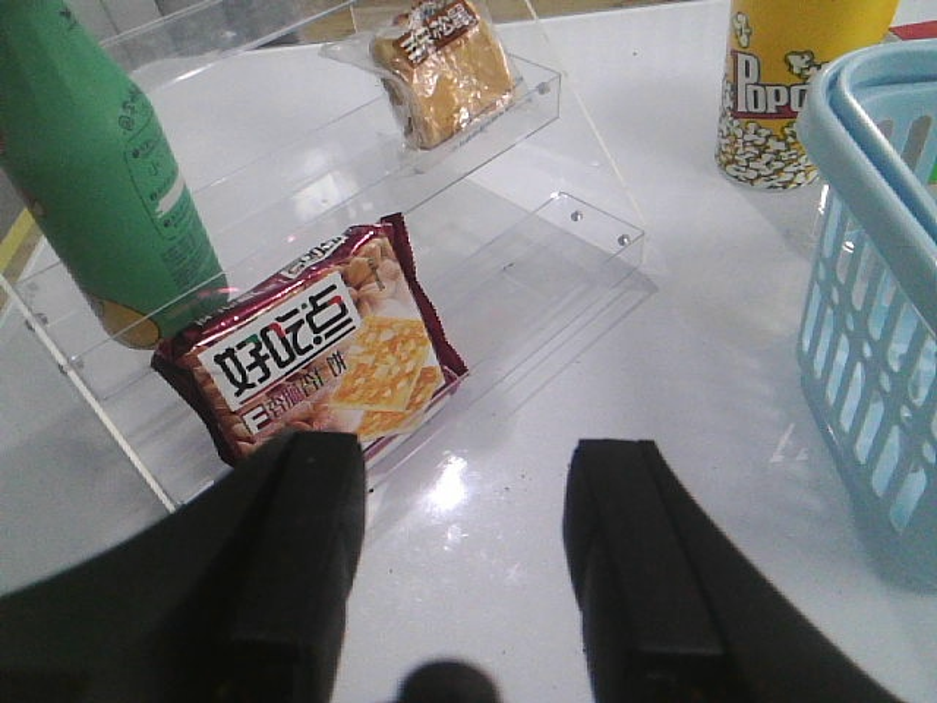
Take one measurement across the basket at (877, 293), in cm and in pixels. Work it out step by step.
Physical size ≈ 23.8 cm
Edges: (867, 49), (867, 526)
Apparent size = 526 - 49 = 477 px
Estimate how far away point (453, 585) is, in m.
0.374
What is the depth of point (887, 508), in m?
0.348
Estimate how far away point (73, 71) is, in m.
0.285
